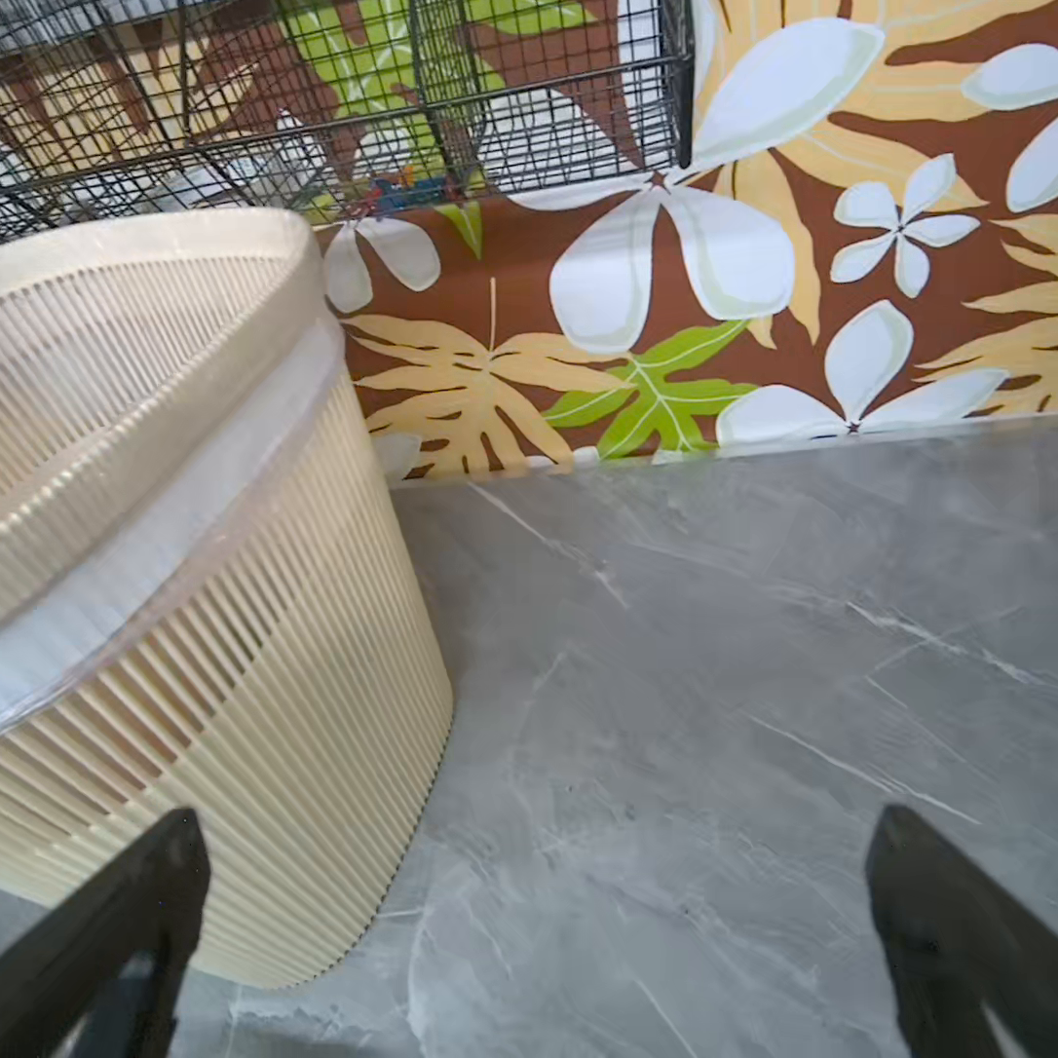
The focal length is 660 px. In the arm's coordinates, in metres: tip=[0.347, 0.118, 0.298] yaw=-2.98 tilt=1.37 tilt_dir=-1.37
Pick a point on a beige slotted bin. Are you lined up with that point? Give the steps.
Beige slotted bin: at (9, 592)
Spot straight below the gripper: below the picture
Gap right in the picture ≈ -0.126 m
Gap up in the picture ≈ 0.067 m
Picture right, in the arm's axes = (cos(yaw), sin(yaw)) = (cos(-2.98), sin(-2.98)) = (-0.987, -0.161)
Picture up, in the arm's axes = (-sin(yaw), cos(yaw)) = (0.161, -0.987)
Move = gap right * picture right + gap up * picture up = -0.126 * (-0.987, -0.161) + 0.067 * (0.161, -0.987) = (0.135, -0.046) m
New position = tip + move = (0.347, 0.118) + (0.135, -0.046) = (0.482, 0.072) m
Distance to move = sqrt(0.135^2 + (-0.046)^2) = 0.143 m
Lined up (within 0.02 m)? 0.143 >= 0.02, so no
